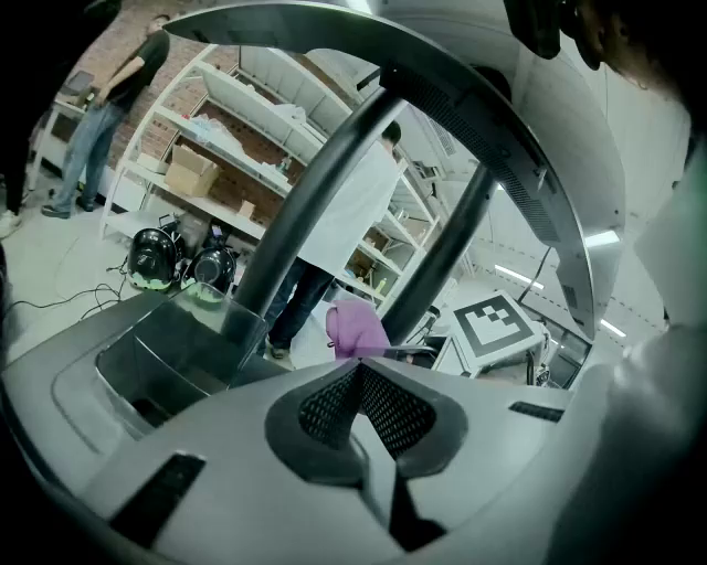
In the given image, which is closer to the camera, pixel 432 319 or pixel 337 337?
pixel 337 337

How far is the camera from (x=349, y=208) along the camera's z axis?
2.439 feet

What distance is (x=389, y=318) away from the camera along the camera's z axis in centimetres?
24.6

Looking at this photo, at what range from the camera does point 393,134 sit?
2.496ft

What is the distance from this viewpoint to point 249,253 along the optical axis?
160.4cm

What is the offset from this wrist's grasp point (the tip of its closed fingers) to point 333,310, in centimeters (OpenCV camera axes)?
(-3.6, -1.2, 10.0)

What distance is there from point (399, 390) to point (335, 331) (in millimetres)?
140

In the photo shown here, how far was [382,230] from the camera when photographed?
8.194 feet

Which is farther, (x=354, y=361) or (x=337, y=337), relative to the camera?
(x=337, y=337)

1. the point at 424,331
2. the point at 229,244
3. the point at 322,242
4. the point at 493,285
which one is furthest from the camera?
the point at 493,285

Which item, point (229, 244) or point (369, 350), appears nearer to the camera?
point (369, 350)

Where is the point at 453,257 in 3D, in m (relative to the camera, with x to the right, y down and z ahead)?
(0.146, -0.031, 0.225)

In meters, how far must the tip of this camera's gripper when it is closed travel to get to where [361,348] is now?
0.083

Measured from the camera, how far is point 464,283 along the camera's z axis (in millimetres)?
4699

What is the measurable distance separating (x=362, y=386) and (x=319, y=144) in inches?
60.13

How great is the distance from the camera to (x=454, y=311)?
141 mm

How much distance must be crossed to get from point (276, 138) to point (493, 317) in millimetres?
2076

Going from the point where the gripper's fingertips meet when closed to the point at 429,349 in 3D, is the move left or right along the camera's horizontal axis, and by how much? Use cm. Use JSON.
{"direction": "right", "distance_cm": 5.8}

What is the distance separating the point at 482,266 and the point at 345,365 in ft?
18.827

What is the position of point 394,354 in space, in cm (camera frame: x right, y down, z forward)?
(3.9, 7.4, 15.1)

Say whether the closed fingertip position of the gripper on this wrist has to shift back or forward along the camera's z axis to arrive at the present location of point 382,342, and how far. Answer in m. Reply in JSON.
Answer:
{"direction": "forward", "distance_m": 0.096}

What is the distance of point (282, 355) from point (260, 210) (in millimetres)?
1511

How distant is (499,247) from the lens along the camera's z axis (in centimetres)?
299.5

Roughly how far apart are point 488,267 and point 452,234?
5451 millimetres

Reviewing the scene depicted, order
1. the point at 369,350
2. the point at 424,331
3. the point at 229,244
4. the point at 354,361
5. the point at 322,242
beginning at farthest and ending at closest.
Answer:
the point at 424,331, the point at 229,244, the point at 322,242, the point at 369,350, the point at 354,361

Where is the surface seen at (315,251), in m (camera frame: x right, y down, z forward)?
(-0.180, -0.125, 0.745)

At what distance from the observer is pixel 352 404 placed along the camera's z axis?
89mm
